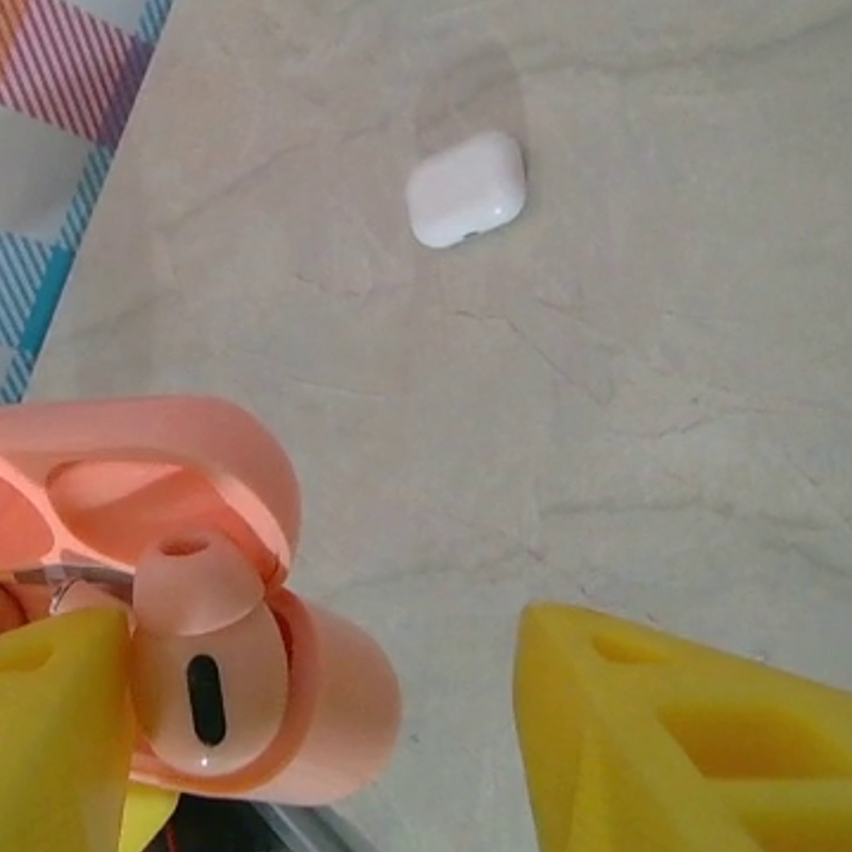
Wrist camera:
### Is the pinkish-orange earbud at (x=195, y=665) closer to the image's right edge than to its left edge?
No

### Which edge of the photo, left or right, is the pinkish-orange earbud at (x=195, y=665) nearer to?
Left

